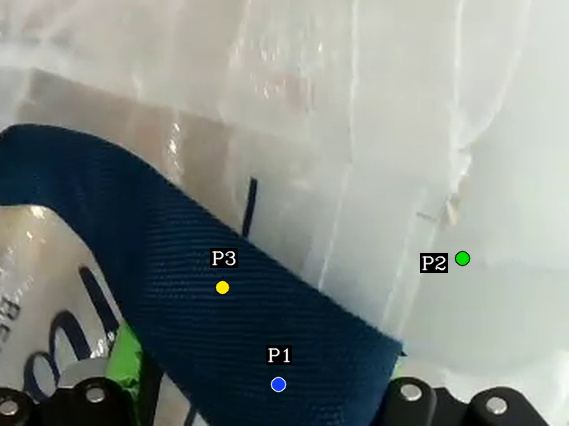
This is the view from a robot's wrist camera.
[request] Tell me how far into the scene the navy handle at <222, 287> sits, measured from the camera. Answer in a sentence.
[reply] I'd say 0.121 metres.
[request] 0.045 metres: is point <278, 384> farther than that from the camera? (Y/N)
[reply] Y
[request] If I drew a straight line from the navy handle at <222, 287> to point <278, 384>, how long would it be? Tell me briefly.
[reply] approx 0.025 metres
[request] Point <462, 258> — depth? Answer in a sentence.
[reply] It's 1.189 metres away.
